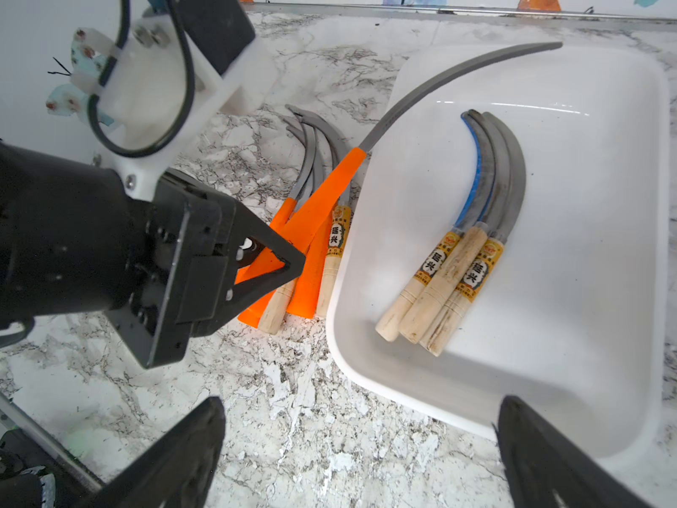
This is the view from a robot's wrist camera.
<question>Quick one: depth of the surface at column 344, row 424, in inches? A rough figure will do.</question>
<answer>12</answer>
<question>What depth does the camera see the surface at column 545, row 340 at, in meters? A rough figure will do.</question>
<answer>0.27</answer>
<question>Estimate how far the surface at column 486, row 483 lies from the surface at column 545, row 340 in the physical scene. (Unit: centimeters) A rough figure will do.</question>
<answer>13</answer>
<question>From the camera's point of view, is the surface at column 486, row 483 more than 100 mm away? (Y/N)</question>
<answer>Y</answer>
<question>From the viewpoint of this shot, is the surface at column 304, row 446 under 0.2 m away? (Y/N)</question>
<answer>N</answer>
